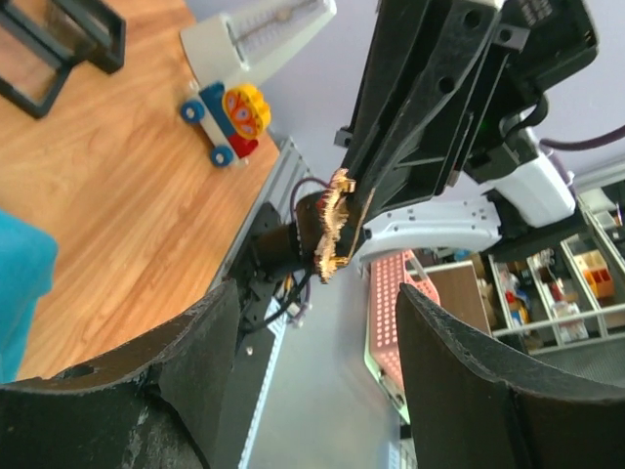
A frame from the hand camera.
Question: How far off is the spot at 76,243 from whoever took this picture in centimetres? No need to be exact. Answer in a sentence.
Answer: From where the picture was taken, the spot at 76,243 is about 34 cm away.

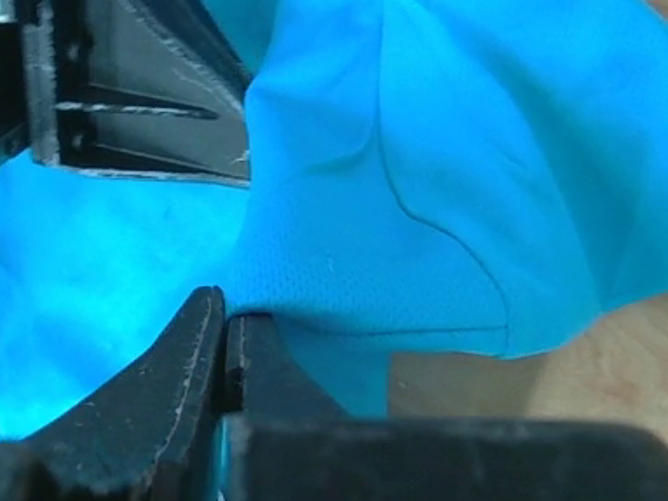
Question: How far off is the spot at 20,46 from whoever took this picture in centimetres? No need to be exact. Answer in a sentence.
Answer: From where the picture was taken, the spot at 20,46 is about 21 cm away.

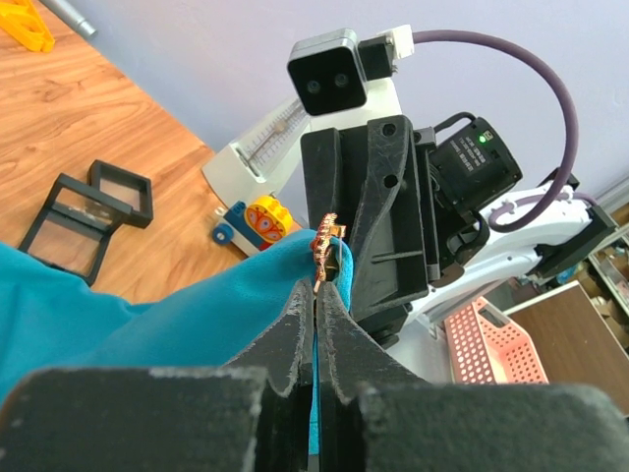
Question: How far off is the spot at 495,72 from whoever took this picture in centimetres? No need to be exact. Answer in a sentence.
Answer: From where the picture was taken, the spot at 495,72 is about 65 cm away.

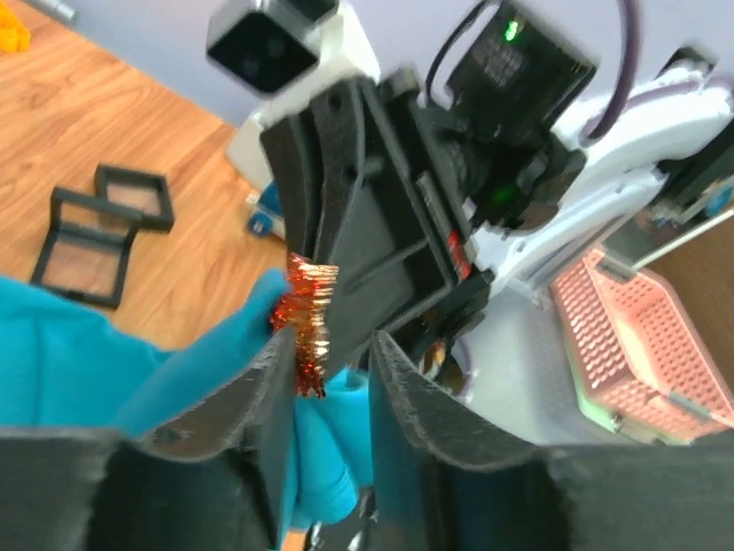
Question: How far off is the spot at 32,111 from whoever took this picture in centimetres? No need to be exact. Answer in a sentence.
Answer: From where the picture was taken, the spot at 32,111 is about 51 cm away.

